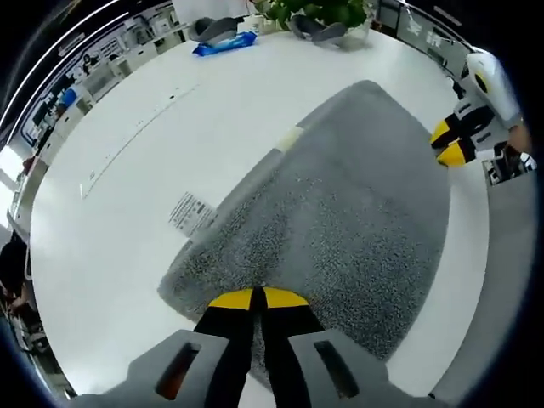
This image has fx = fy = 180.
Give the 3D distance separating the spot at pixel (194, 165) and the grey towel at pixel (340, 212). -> ~15.0 centimetres
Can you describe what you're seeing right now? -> My yellow-tipped gripper is over a grey towel on a white table, with another yellow-tipped gripper at the right and a plant and a blue packet at the far side.
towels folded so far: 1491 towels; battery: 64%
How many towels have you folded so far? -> I have folded 1491 towels so far.
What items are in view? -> Grey towel, white table, blue packet, green plant, two grippers
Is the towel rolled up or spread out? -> Spread out
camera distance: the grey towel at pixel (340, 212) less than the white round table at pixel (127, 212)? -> yes
